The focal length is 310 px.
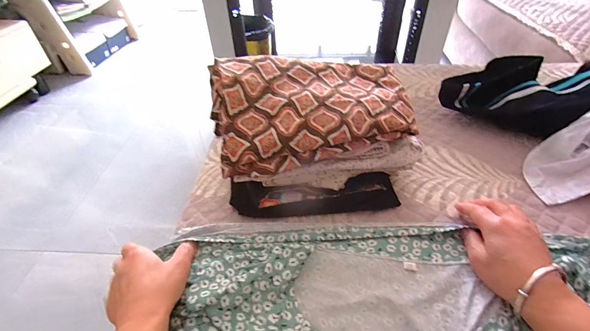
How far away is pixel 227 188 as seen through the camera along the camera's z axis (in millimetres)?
458

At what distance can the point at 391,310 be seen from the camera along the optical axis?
12.35 inches

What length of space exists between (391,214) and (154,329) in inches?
11.87

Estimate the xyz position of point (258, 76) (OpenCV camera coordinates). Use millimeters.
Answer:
(-47, -115, 399)

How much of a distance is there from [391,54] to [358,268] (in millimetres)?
1699

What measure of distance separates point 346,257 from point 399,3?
1.67m

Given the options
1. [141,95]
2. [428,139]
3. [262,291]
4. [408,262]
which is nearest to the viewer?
[262,291]

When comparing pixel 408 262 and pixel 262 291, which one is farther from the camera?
pixel 408 262

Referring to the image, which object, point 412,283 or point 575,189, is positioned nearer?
point 412,283

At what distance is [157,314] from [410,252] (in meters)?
0.28

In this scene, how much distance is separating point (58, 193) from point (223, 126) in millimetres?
1067

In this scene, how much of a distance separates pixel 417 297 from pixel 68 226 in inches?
41.86

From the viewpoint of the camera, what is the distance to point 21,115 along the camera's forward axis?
57.78 inches

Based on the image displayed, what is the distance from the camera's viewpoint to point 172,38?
2.25 m

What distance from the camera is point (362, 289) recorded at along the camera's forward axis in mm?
332

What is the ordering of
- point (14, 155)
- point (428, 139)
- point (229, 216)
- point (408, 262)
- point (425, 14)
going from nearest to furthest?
point (408, 262) → point (229, 216) → point (428, 139) → point (425, 14) → point (14, 155)

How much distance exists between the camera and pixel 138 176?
1156mm

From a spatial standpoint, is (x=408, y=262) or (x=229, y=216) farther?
(x=229, y=216)

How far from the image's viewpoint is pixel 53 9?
159.2cm

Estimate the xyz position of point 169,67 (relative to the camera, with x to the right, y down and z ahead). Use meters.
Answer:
(-0.770, -0.601, 1.890)

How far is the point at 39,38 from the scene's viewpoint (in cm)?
160.1

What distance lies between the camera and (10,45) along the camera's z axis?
4.630 ft

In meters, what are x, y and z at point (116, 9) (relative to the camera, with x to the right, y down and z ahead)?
(-1.196, -1.044, 2.066)
